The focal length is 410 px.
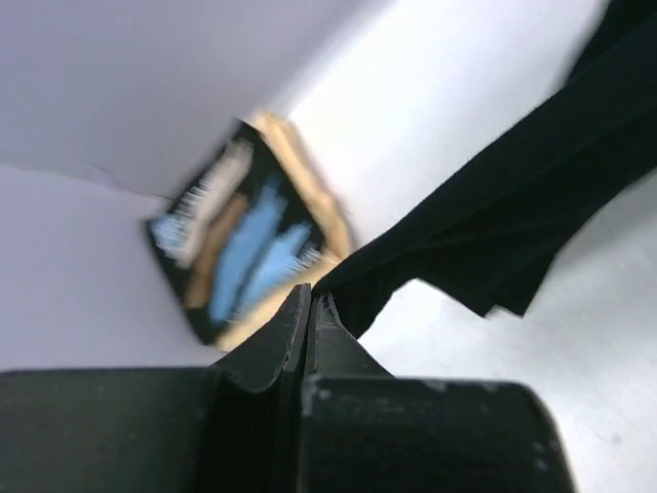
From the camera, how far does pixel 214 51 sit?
50.1 centimetres

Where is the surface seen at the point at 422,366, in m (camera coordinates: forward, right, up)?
(0.488, 0.116, -0.139)

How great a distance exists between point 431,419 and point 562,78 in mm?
515

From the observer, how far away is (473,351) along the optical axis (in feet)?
1.51

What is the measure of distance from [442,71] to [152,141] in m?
0.40

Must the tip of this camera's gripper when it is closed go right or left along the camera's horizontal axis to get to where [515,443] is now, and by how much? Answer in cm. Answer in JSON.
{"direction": "right", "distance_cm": 1.9}

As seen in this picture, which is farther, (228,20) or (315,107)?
(315,107)

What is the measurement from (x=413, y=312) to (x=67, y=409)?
487mm

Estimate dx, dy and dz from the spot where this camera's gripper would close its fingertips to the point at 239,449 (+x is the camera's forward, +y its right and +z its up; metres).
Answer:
(-0.102, -0.005, -0.006)

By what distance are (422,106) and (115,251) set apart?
1.449ft

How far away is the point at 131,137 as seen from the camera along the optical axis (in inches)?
21.32

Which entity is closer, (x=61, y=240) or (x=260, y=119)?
(x=61, y=240)

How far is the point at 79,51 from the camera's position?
41.4 centimetres

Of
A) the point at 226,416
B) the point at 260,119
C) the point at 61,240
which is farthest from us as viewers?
the point at 260,119

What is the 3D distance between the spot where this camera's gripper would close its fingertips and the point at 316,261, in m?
0.33

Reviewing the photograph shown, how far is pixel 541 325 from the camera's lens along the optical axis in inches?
16.93

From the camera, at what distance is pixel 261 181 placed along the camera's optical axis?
0.52 m

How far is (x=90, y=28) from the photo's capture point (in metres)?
0.40

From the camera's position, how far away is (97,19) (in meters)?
0.40

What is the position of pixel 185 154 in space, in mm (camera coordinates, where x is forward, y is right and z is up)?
(628, -220, 150)

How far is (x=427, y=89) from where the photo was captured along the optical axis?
0.51 meters

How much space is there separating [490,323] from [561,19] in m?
0.34

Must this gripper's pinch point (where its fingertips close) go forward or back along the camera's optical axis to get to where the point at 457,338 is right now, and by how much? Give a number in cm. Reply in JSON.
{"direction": "forward", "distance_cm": 32.1}

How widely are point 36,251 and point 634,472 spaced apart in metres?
0.66

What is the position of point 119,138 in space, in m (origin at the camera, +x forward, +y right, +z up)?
(0.533, -0.275, 0.150)

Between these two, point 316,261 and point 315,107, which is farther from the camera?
point 315,107

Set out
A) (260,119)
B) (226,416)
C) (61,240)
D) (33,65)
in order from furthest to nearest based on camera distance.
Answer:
(260,119) > (61,240) > (33,65) > (226,416)
